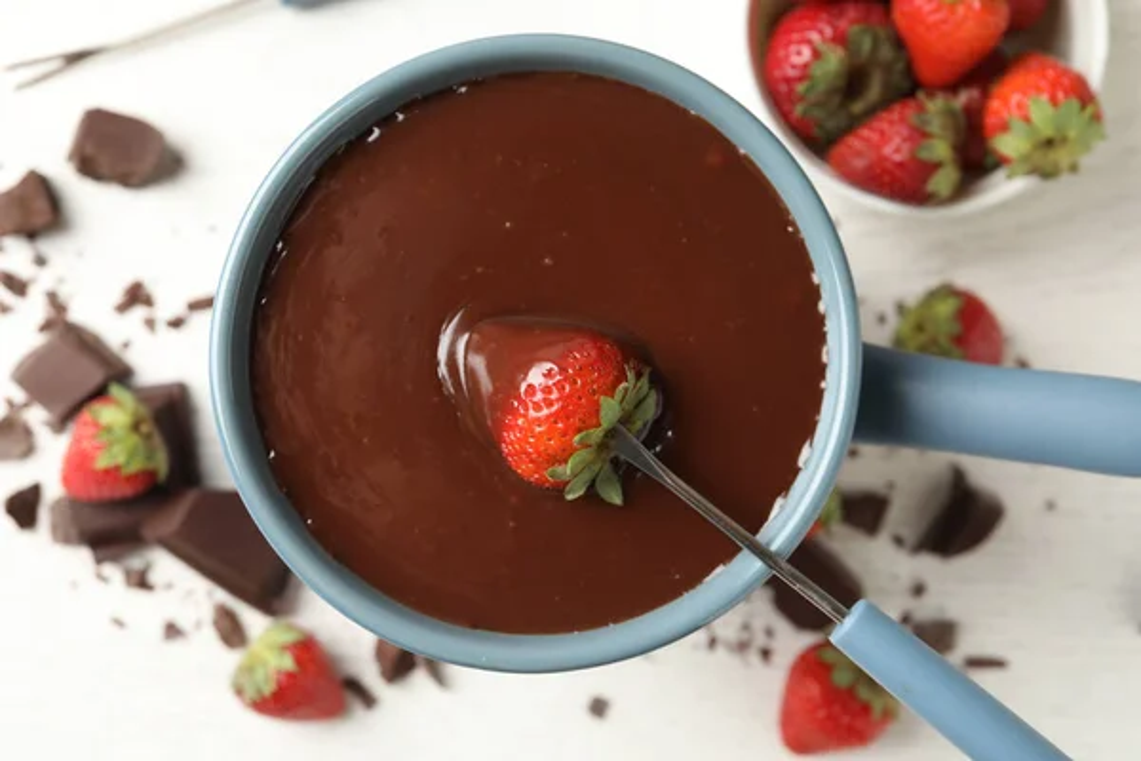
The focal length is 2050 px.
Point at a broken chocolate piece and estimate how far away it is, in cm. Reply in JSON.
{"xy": [221, 545], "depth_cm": 56.1}
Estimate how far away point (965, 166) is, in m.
0.557
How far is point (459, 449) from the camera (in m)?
0.456
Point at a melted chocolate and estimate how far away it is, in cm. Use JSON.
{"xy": [533, 252], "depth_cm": 45.5}
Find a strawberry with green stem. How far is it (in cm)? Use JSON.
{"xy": [113, 449], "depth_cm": 55.7}
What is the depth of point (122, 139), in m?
0.561
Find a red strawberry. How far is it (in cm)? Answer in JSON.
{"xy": [575, 417], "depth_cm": 44.6}
